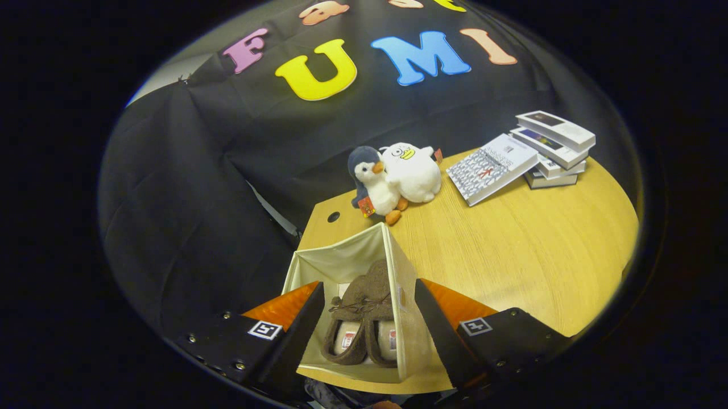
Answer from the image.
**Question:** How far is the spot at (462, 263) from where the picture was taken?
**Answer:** 0.332 meters

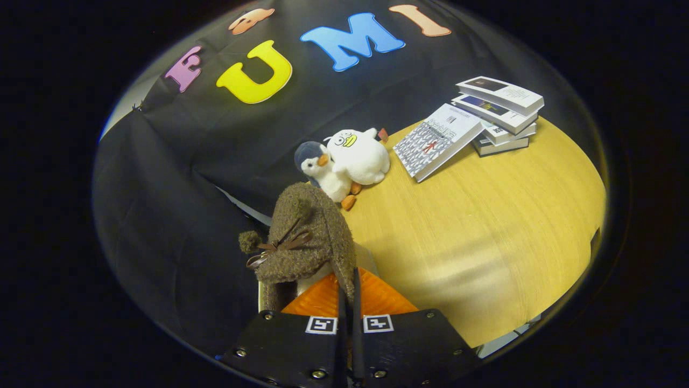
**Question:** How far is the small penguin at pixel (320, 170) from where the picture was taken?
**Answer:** 0.454 meters

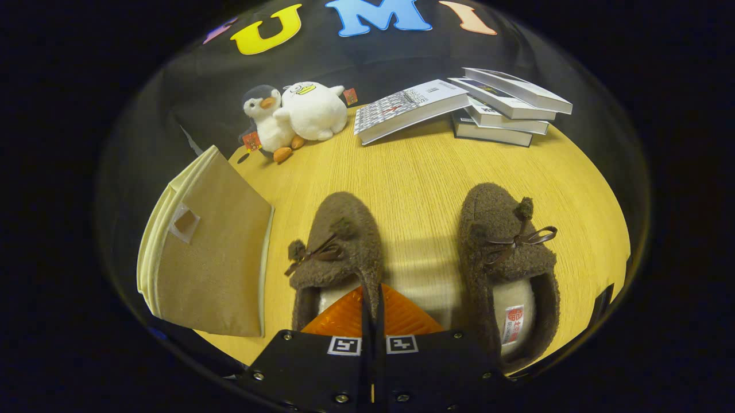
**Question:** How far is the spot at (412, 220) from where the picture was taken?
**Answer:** 0.244 meters

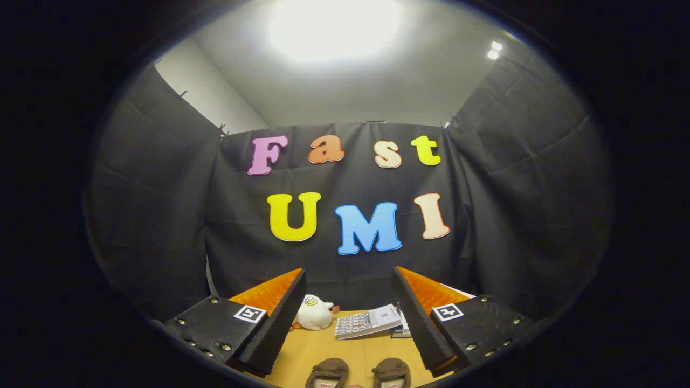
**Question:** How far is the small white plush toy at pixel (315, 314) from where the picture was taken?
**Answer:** 0.518 meters

